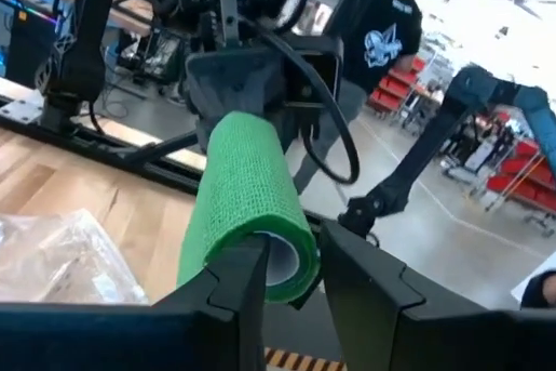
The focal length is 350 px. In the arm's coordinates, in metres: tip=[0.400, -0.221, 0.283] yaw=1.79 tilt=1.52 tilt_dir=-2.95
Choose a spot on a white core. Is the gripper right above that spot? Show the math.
White core: at (283, 261)
Going straight down, the gripper lands at: (288, 240)
Error right in the image ≈ 0.002 m
Error up in the image ≈ -0.002 m
Image right, in the arm's axes = (cos(yaw), sin(yaw)) = (cos(1.79), sin(1.79)) = (-0.217, 0.976)
Image up, in the arm's axes = (-sin(yaw), cos(yaw)) = (-0.976, -0.217)
Move = error right · image right + error up · image up = 0.002 · (-0.217, 0.976) + (-0.002) · (-0.976, -0.217) = (0.002, 0.002) m
Target = tip + move = (0.400, -0.221) + (0.002, 0.002) = (0.402, -0.219) m
Length of the move = √(0.002² + 0.002²) = 0.003 m
Lined up (within 0.02 m)? 0.003 < 0.02, so yes
